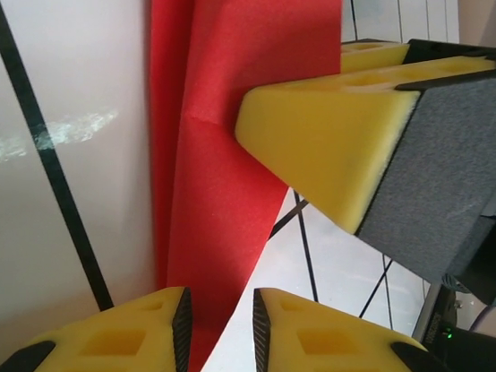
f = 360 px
Where's the red paper located at [264, 15] relative to the claw, left or right? Answer: Right.
Looking through the gripper camera, what's the vertical distance between the gripper's aim line and the red paper located at [264, 15]? A rough figure will do. Answer: Up by 0.07 meters.
How deep is the red paper located at [264, 15] relative to the fingertips, in the gripper's pointing direction? A rough figure will do. Answer: 0.03 meters.
